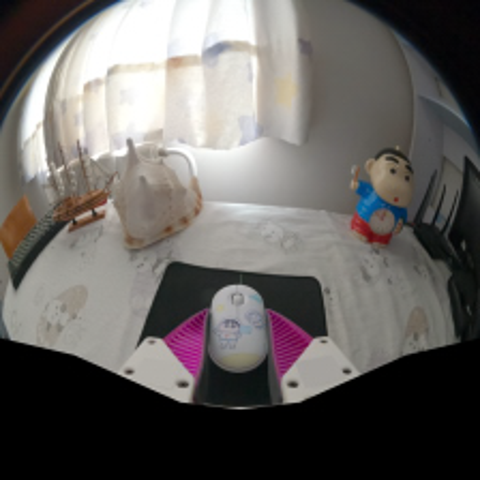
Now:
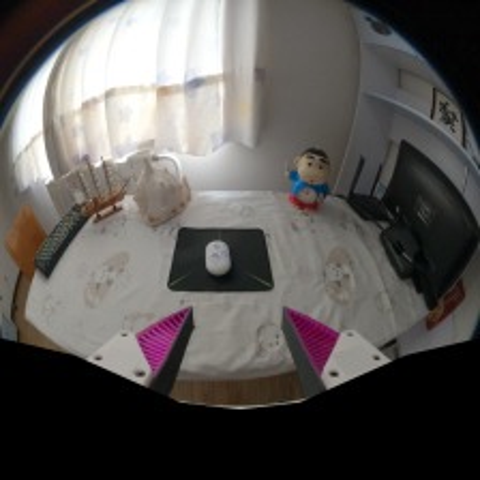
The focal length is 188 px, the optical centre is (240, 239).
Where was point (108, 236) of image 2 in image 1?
[74, 255]
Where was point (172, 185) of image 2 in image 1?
[166, 186]
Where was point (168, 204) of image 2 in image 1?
[156, 217]
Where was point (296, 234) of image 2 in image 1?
[369, 288]
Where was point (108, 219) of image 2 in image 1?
[84, 229]
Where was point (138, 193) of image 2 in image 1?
[116, 196]
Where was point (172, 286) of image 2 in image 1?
hidden
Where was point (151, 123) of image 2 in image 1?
[160, 106]
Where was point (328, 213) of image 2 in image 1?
[400, 250]
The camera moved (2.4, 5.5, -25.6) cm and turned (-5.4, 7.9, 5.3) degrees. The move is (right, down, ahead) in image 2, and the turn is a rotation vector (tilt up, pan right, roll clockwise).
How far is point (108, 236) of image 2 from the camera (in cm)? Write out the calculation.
Same point in image 1: (74, 255)
Lens distortion: too large to triangulate
Estimated depth ≈ 49.3 cm
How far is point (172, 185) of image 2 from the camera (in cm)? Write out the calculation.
Same point in image 1: (166, 186)
Lens distortion: too large to triangulate
Estimated depth ≈ 53.6 cm
